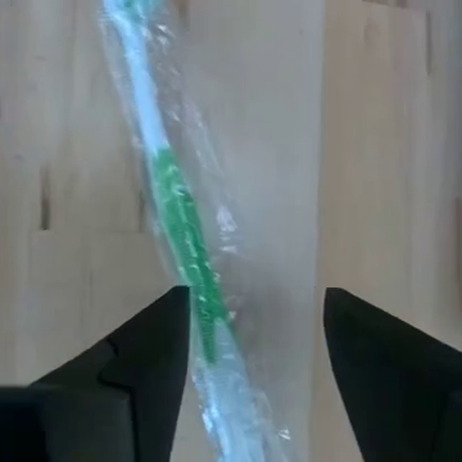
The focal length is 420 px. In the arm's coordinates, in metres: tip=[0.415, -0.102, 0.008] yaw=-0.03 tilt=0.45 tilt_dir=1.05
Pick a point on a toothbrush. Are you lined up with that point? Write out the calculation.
Toothbrush: at (231, 416)
Spot straight below the gripper: (240, 295)
Error right in the image ≈ -0.003 m
Error up in the image ≈ -0.036 m
Image right, in the arm's axes = (cos(yaw), sin(yaw)) = (cos(-0.03), sin(-0.03)) = (1.000, -0.030)
Image up, in the arm's axes = (-sin(yaw), cos(yaw)) = (0.030, 1.000)
Move = error right · image right + error up · image up = -0.003 · (1.000, -0.030) + (-0.036) · (0.030, 1.000) = (-0.004, -0.036) m
New position = tip + move = (0.415, -0.102) + (-0.004, -0.036) = (0.411, -0.138) m
Distance to move = √((-0.004)² + (-0.036)²) = 0.036 m
Lined up (within 0.02 m)? 0.036 ≥ 0.02, so no
